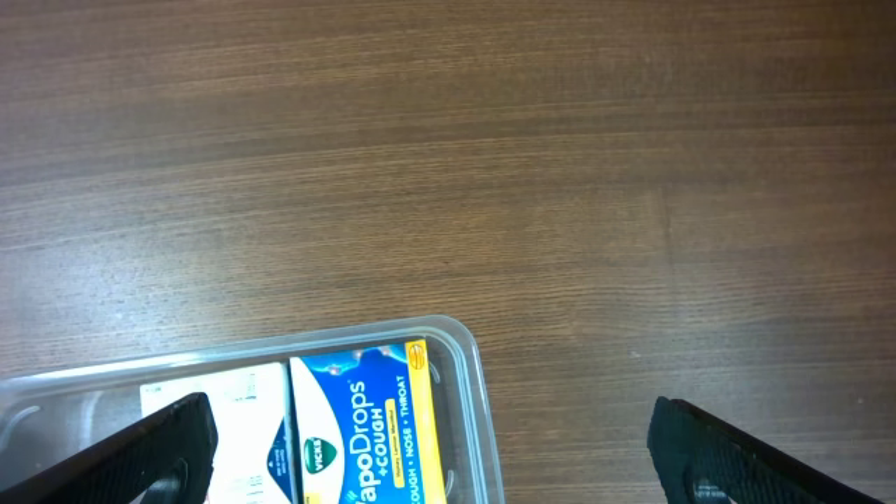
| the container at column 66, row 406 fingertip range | 12.6 inches. |
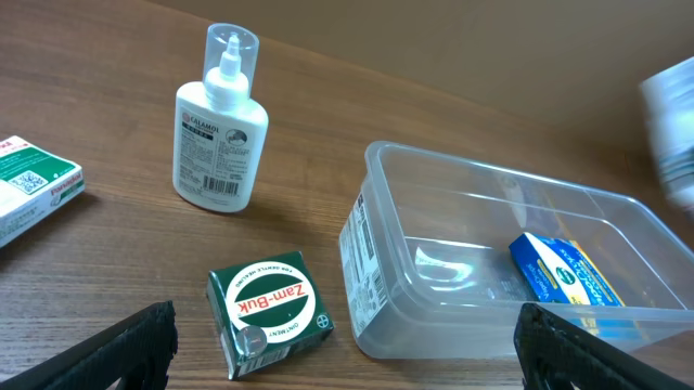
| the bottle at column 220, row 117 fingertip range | 6.8 inches. |
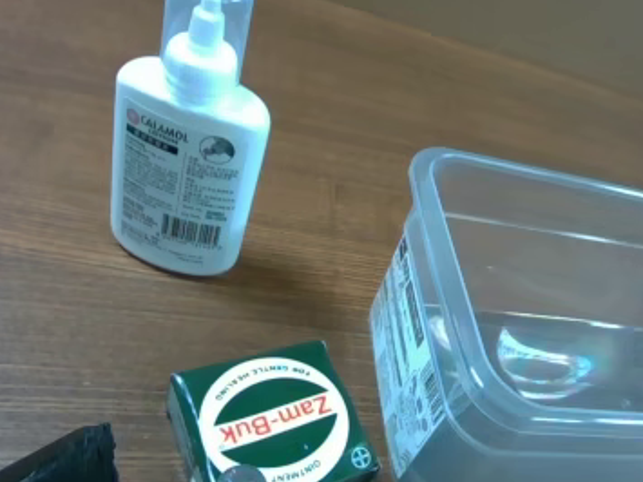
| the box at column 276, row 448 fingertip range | 5.2 inches. |
